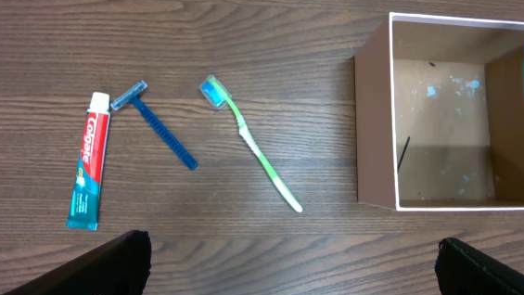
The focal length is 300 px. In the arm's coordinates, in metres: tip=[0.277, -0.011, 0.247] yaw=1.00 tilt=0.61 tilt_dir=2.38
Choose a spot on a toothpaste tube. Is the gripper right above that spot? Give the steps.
Toothpaste tube: at (82, 220)
Going straight down, the gripper lands at: (261, 202)
Offset right in the image ≈ -0.186 m
Offset up in the image ≈ -0.019 m
Image right, in the arm's axes = (cos(yaw), sin(yaw)) = (cos(1.00), sin(1.00)) = (0.540, 0.841)
Image up, in the arm's axes = (-sin(yaw), cos(yaw)) = (-0.841, 0.540)
Move = offset right · image right + offset up · image up = -0.186 · (0.540, 0.841) + (-0.019) · (-0.841, 0.540) = (-0.084, -0.167) m
New position = tip + move = (0.277, -0.011) + (-0.084, -0.167) = (0.193, -0.178) m
Length of the move = √((-0.084)² + (-0.167)²) = 0.187 m
Lined up (within 0.02 m)? 0.187 ≥ 0.02, so no
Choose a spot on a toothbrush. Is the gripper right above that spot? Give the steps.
Toothbrush: at (213, 90)
Going straight down, the gripper lands at: (261, 202)
Offset right in the image ≈ -0.058 m
Offset up in the image ≈ 0.127 m
Image right, in the arm's axes = (cos(yaw), sin(yaw)) = (cos(1.00), sin(1.00)) = (0.540, 0.841)
Image up, in the arm's axes = (-sin(yaw), cos(yaw)) = (-0.841, 0.540)
Move = offset right · image right + offset up · image up = -0.058 · (0.540, 0.841) + 0.127 · (-0.841, 0.540) = (-0.138, 0.020) m
New position = tip + move = (0.277, -0.011) + (-0.138, 0.020) = (0.139, 0.009) m
Length of the move = √((-0.138)² + 0.020²) = 0.139 m
Lined up (within 0.02 m)? 0.139 ≥ 0.02, so no
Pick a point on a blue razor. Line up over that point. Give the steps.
Blue razor: at (129, 97)
Going straight down, the gripper lands at: (261, 202)
Offset right in the image ≈ -0.148 m
Offset up in the image ≈ 0.114 m
Image right, in the arm's axes = (cos(yaw), sin(yaw)) = (cos(1.00), sin(1.00)) = (0.540, 0.841)
Image up, in the arm's axes = (-sin(yaw), cos(yaw)) = (-0.841, 0.540)
Move = offset right · image right + offset up · image up = -0.148 · (0.540, 0.841) + 0.114 · (-0.841, 0.540) = (-0.176, -0.063) m
New position = tip + move = (0.277, -0.011) + (-0.176, -0.063) = (0.101, -0.074) m
Length of the move = √((-0.176)² + (-0.063)²) = 0.187 m
Lined up before moving (within 0.02 m)? 0.187 ≥ 0.02, so no
